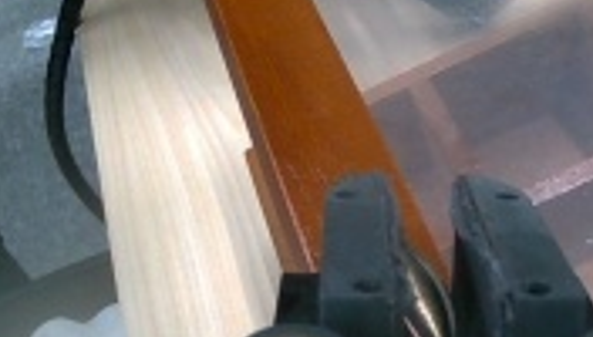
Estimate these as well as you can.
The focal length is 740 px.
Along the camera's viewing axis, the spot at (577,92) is 8 inches out.
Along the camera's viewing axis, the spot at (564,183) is 7 inches out.
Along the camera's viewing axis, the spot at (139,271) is 12 inches out.
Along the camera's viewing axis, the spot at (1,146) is 61 inches out.
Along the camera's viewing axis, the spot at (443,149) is 7 inches out.
